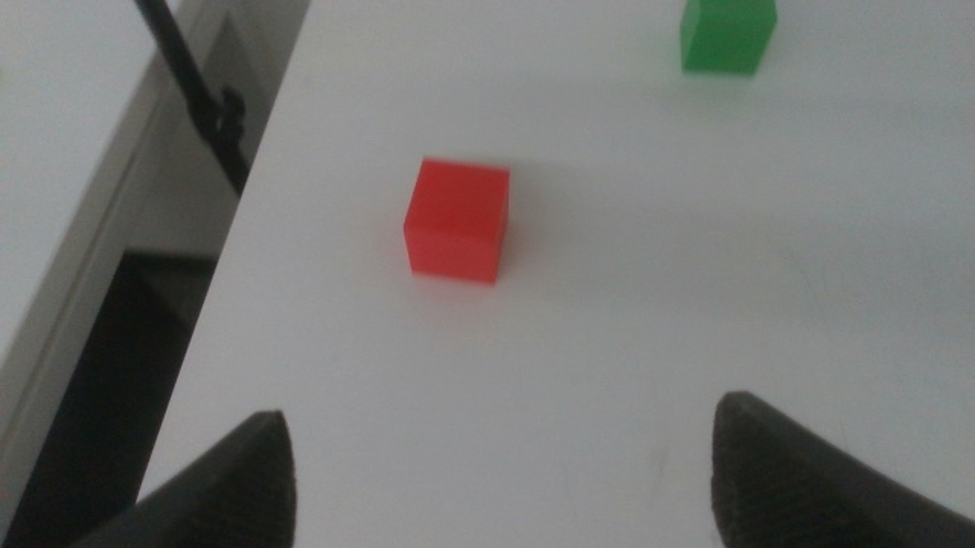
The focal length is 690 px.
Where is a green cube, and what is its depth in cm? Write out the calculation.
Position in the image: (725, 35)
Edge pixels: (680, 38), (771, 38)
Size in pixels = 771 - 680 = 91 px
True size ≈ 5.8 cm
Distance from the camera = focal length · true size / size in pixels = 690 · 5.8 / 91 = 44.0 cm
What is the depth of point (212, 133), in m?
0.521
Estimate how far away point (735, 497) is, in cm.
10.9
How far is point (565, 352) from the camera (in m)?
0.374
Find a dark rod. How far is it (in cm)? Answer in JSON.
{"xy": [192, 76], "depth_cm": 48.5}
